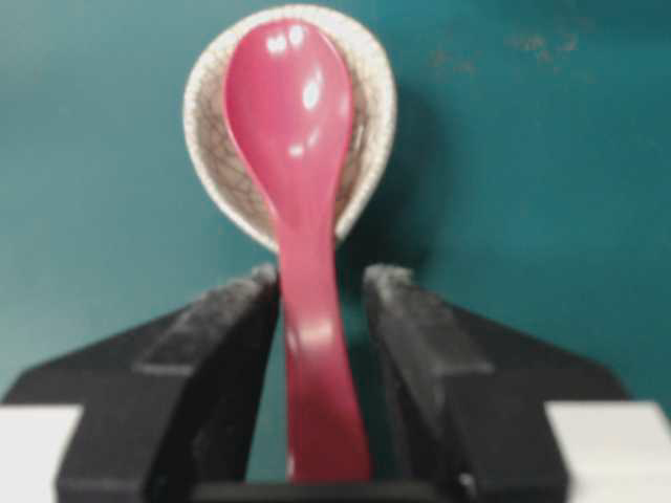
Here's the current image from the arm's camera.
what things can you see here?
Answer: there's a pink spoon, a small crackle-patterned whitish dish, a teal surface and the dark fingers of a gripper.
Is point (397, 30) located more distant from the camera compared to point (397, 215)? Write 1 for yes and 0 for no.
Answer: 1
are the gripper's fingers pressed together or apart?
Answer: they're apart, with a gap between them.
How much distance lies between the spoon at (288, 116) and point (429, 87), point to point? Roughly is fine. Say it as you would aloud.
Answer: six centimetres
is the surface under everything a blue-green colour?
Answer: yes, it's a teal blue-green.
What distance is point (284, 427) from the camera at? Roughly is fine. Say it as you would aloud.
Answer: nineteen centimetres
